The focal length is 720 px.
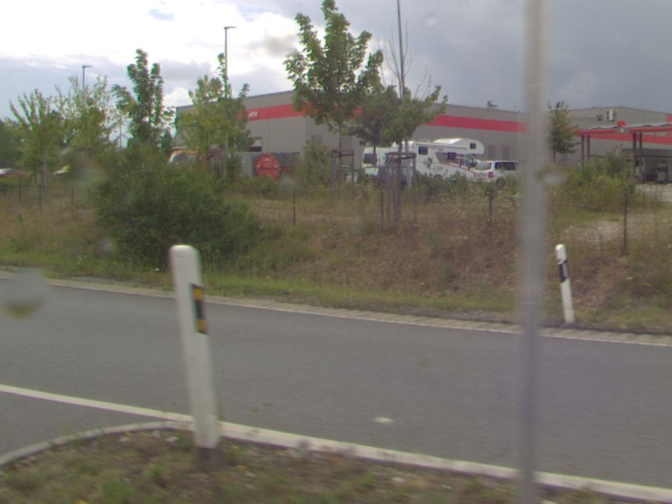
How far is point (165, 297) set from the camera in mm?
13483

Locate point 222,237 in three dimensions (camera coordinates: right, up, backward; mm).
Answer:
(-2824, 396, -19381)

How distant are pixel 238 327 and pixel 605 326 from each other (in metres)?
4.82

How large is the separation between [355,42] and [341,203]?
5.13 m

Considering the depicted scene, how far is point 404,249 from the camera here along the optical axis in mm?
16409

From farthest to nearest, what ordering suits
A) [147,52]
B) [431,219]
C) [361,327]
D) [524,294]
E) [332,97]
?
[147,52]
[332,97]
[431,219]
[524,294]
[361,327]

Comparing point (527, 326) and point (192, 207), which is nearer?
point (527, 326)

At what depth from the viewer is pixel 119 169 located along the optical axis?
2358 cm

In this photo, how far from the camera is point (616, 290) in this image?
1224cm

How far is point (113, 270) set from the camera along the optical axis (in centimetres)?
1926

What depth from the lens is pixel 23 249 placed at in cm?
2394

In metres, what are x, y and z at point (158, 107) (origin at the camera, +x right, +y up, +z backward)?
(-8.09, 6.51, -35.20)

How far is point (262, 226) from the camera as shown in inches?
807

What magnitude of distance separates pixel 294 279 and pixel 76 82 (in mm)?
17128

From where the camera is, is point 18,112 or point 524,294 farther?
point 18,112

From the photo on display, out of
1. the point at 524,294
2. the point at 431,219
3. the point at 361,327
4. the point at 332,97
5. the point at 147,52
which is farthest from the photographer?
the point at 147,52

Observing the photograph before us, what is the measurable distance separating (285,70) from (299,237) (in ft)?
20.9

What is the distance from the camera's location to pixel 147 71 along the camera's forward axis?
34627 millimetres

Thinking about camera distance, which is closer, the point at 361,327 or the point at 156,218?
the point at 361,327

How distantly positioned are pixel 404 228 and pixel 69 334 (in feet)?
29.4

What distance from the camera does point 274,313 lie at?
440 inches

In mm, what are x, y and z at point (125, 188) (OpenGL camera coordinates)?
(-5301, 1604, -19669)

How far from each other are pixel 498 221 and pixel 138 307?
8307mm
